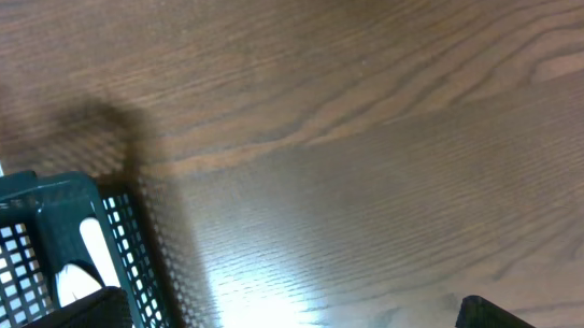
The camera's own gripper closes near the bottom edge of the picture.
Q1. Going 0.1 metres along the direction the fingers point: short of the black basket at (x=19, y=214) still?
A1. Yes

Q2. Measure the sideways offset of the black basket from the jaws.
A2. Looks like 0.251 metres to the left.

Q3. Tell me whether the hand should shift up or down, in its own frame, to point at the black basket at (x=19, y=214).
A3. The gripper should go down.

